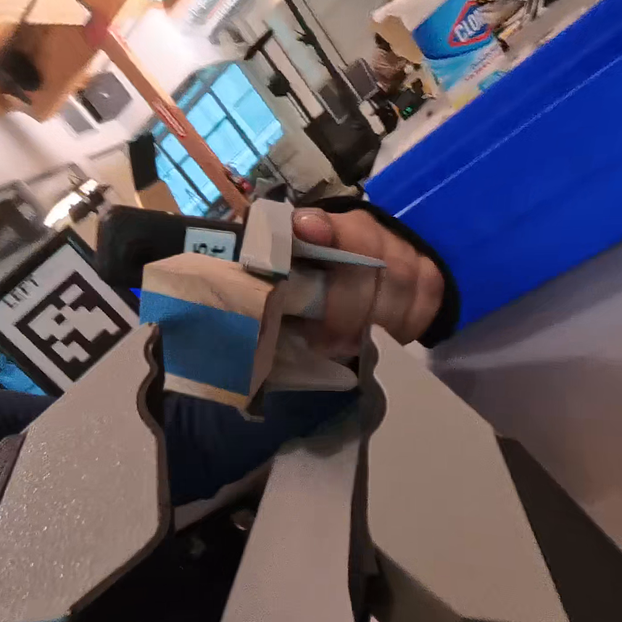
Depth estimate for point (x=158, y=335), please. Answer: 12.1 cm
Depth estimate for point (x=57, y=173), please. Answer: 496.5 cm
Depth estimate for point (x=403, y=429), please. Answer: 9.4 cm
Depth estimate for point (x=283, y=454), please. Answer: 39.7 cm
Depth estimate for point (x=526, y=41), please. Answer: 134.0 cm
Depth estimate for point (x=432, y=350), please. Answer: 38.6 cm
